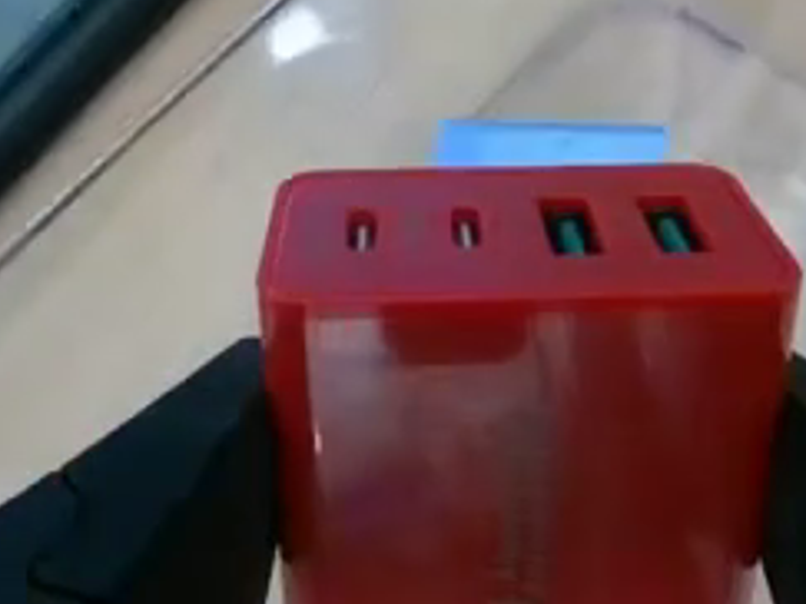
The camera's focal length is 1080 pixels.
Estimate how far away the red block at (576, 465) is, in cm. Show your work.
Actual size ≈ 4.2 cm
Opposite edges: (282, 470), (763, 463)
Size in pixels = √((763 − 282)² + (470 − 463)²) = 481 px
Distance from the camera = focal length × actual size ÷ size in pixels = 1080 × 4.2 ÷ 481 = 9.4 cm
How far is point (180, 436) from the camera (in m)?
0.08
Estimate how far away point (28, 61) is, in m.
0.32
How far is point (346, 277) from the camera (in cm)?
9.3
